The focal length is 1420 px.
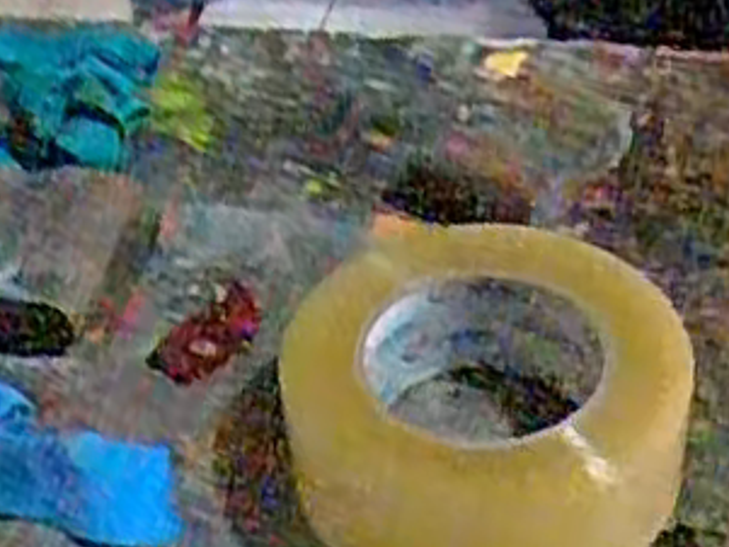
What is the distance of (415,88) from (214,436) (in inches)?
8.69

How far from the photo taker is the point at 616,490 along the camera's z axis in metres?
0.466

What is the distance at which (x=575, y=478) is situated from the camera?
0.468m

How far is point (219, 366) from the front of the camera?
20.66 inches

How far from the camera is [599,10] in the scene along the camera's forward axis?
199.1cm

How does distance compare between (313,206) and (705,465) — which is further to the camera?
(313,206)

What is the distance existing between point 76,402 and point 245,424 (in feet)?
0.216

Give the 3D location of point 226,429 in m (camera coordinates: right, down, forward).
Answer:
(-0.049, 0.055, 0.504)

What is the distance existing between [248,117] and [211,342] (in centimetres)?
15.6

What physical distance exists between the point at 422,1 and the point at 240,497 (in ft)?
5.686

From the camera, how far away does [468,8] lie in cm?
206.4

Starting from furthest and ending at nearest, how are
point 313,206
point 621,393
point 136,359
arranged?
point 313,206 → point 136,359 → point 621,393

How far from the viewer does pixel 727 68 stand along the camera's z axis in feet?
2.235

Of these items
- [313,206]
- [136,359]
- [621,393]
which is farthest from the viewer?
[313,206]

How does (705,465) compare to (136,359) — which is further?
(136,359)

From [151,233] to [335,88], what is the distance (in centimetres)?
13.2

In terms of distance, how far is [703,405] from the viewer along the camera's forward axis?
503 millimetres

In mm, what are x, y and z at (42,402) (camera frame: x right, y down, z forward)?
(-118, 48, 517)

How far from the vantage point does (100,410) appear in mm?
518

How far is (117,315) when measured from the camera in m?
0.538

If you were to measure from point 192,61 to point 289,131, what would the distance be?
77 millimetres

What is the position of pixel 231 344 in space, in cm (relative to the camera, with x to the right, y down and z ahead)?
(-5.0, 2.7, 53.1)
